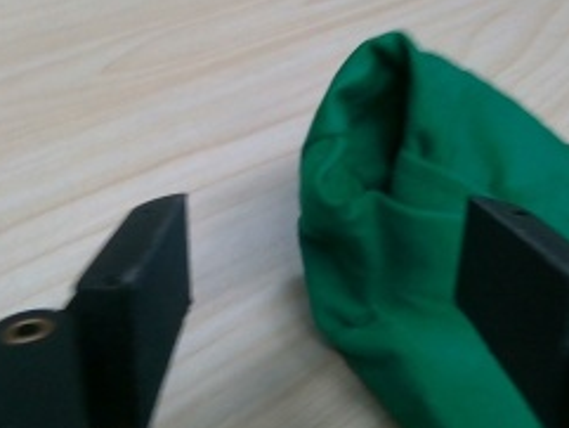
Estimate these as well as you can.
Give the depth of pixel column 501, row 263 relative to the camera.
about 8.5 centimeters

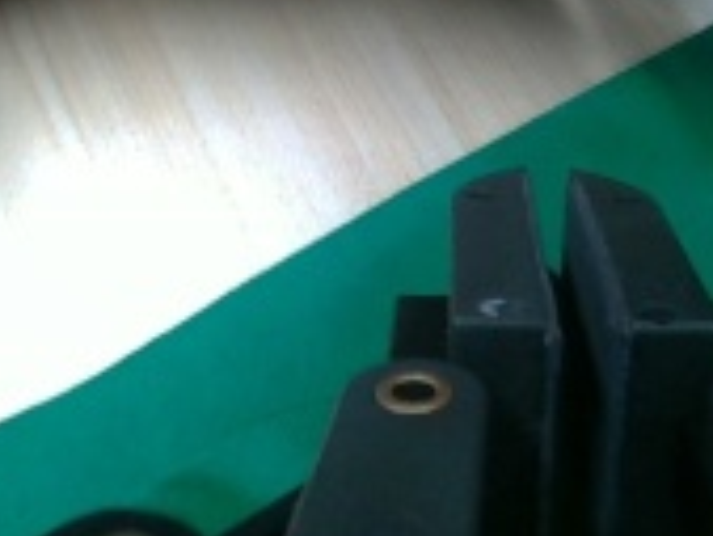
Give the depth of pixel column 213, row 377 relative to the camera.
about 13.0 centimeters

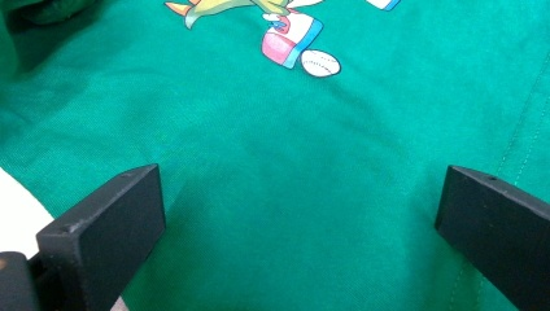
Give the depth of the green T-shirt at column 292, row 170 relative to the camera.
about 9.4 centimeters

